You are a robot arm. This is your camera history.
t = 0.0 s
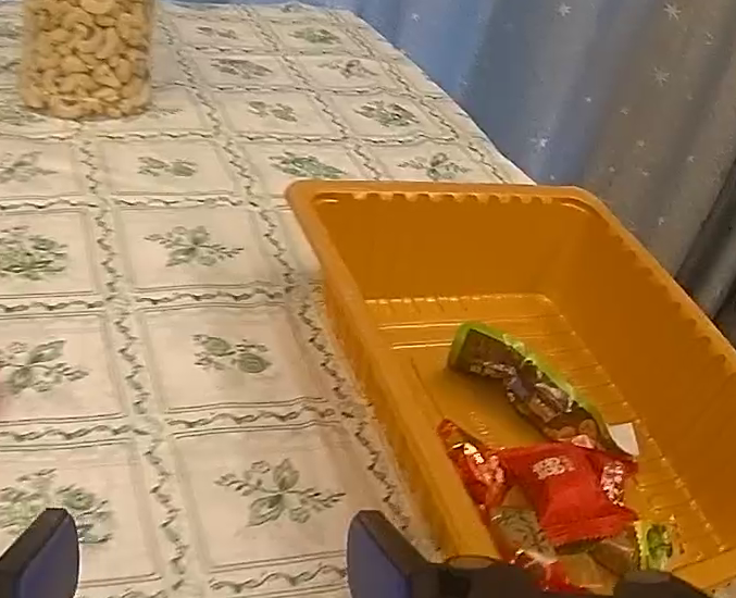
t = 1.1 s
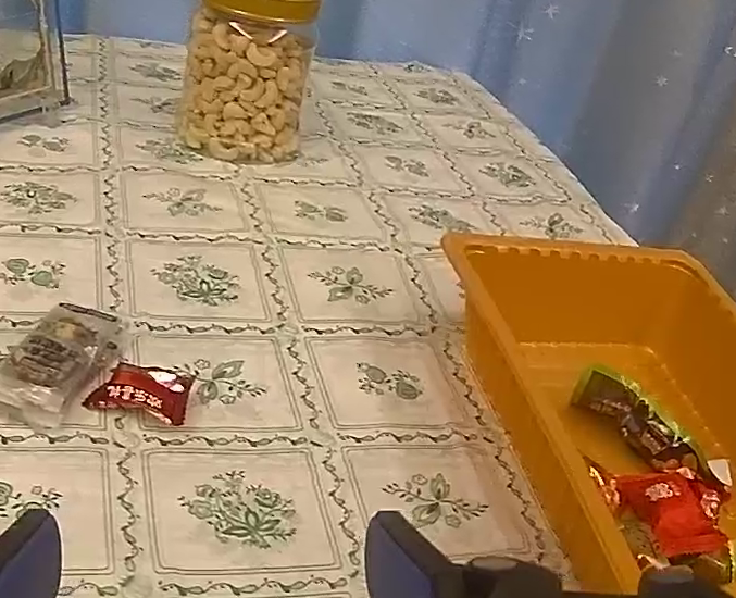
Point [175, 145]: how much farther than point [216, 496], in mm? about 265 millimeters
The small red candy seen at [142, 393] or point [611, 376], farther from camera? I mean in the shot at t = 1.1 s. point [611, 376]
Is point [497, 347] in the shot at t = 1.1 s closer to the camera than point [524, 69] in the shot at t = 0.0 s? yes
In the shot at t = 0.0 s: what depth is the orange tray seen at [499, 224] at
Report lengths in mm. about 486 millimeters
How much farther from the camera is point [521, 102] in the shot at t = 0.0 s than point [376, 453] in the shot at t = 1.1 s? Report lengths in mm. 676 millimeters
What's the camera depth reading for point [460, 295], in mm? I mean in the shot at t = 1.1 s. about 557 millimeters
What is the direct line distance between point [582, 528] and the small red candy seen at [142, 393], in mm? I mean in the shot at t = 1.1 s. about 222 millimeters
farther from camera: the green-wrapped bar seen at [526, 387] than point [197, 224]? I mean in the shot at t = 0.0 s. no
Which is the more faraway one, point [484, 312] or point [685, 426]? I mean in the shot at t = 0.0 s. point [484, 312]
